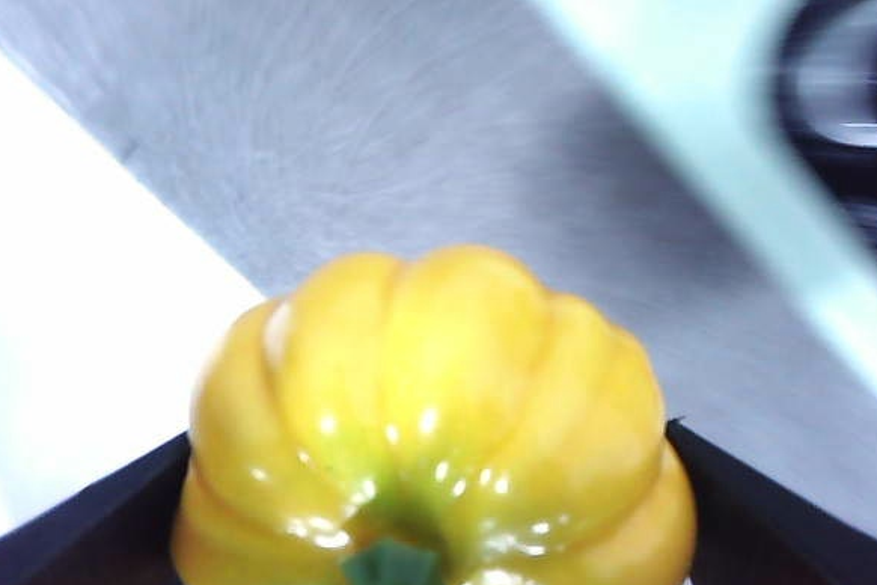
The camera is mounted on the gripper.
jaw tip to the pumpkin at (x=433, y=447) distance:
1.4 in
